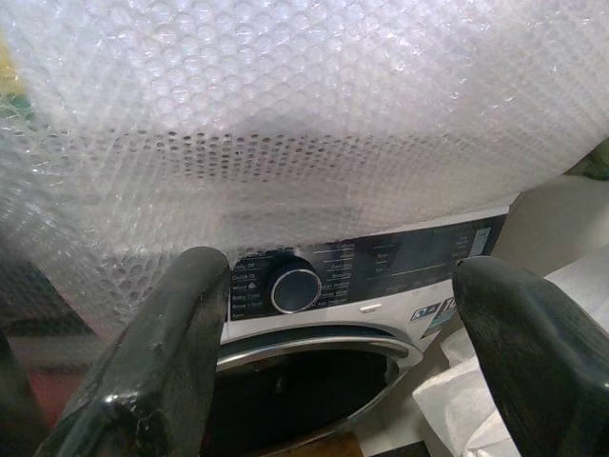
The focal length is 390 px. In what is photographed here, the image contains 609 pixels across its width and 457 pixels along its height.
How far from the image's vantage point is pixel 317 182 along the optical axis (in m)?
0.247

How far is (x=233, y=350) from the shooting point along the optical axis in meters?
0.382

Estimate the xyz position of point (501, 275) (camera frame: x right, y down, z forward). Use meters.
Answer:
(0.041, 0.010, 0.081)

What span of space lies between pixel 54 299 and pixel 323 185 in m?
0.182

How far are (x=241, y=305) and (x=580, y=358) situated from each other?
303mm

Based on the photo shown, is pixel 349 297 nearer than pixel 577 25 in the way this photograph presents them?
No

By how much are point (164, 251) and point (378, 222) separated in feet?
0.544

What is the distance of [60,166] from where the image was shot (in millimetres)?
180

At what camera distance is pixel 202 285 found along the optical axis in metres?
0.076

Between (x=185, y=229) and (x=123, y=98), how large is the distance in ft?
0.304

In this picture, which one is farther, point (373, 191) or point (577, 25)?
point (373, 191)

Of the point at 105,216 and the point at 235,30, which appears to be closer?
the point at 235,30

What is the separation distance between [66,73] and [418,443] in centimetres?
86.1

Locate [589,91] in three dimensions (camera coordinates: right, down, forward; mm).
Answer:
(187, -93, 253)

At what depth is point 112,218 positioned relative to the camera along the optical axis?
210mm

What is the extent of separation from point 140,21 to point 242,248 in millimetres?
168

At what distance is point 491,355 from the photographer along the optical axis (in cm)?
8.4

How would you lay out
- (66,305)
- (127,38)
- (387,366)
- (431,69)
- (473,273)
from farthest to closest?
(387,366) > (66,305) > (431,69) > (127,38) > (473,273)

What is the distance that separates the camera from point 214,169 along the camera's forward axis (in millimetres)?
214

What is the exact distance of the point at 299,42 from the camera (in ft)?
0.560

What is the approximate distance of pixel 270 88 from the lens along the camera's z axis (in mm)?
184

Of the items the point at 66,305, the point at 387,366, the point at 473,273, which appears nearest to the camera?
the point at 473,273

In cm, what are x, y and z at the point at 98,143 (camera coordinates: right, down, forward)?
(-9.9, -4.1, 17.9)
